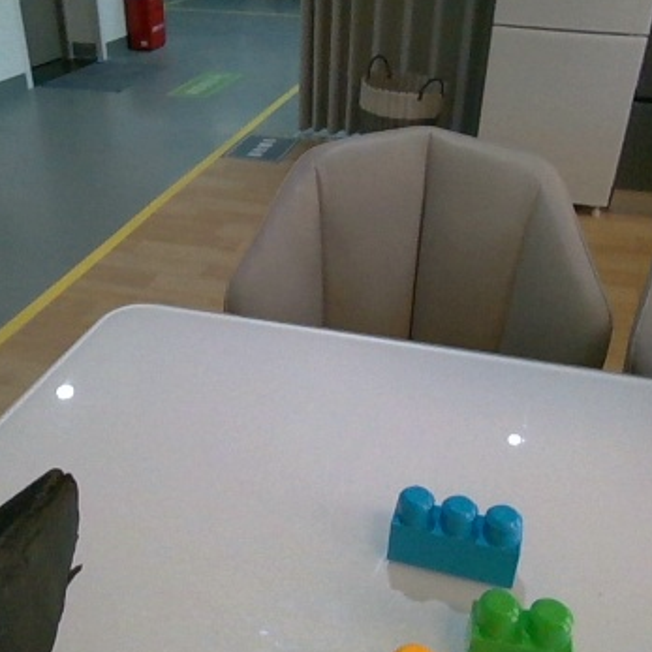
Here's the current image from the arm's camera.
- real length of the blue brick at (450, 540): 93 millimetres
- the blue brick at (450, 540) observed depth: 545 millimetres
